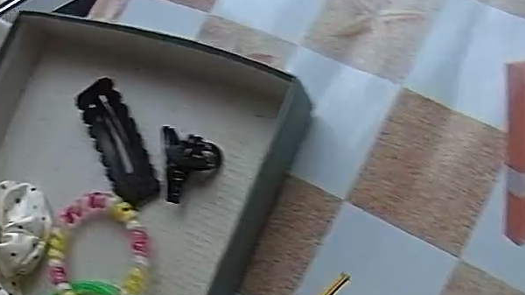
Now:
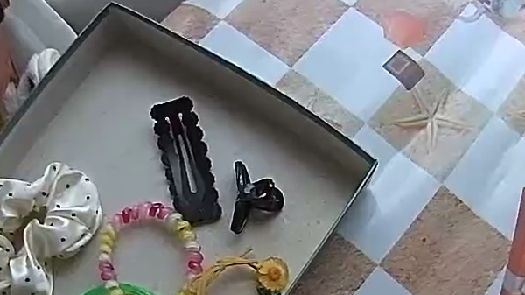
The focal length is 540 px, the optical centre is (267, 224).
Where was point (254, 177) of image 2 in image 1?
[183, 137]
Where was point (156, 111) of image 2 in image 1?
[80, 101]
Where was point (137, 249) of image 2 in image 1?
[90, 246]
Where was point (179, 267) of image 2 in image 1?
[131, 254]
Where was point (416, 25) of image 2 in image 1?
out of view
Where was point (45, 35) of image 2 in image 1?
hidden
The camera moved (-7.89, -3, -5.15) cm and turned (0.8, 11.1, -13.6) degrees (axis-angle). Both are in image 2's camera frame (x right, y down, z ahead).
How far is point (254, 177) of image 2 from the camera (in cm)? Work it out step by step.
In image 1: (183, 137)
Lens distortion: small
Corrected for the turn = (183, 137) rotated by (-0.8, -11.1, 13.6) degrees = (96, 110)
Parallax in x = 96 - 254 = -158 px
Pixels from centre = 96 - 267 = -171 px
Depth = (focal length * move right - pixels from centre * move ahead) / parallax = (540 * (-7.89) - (-171) * (-5.15)) / (-158) = (-4260.6 - 880.65) / (-158) = -5141.25 / (-158) = 32.5 cm
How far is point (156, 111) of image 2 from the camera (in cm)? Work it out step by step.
In image 1: (80, 101)
Lens distortion: too large to triangulate
Depth by eye ~ 33.5 cm
